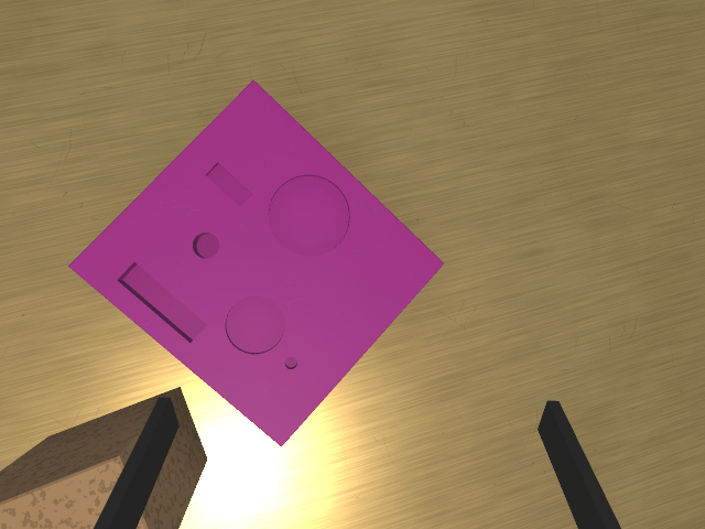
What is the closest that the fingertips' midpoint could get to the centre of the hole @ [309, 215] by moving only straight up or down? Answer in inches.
2.5
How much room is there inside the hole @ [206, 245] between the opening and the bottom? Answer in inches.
0.4
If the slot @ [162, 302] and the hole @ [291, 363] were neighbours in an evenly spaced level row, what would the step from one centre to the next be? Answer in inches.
2.8
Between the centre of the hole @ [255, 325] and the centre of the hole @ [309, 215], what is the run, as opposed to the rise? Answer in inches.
2.5
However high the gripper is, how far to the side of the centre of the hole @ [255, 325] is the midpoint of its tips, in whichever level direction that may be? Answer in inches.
1.4
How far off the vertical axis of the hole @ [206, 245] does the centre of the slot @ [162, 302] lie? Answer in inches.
1.4
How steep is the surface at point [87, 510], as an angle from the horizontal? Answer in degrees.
0
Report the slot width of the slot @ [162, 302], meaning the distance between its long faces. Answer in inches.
0.5
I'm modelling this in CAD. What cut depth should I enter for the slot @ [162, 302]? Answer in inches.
0.3
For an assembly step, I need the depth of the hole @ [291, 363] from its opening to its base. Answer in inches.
0.2
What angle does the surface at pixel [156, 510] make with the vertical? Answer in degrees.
0
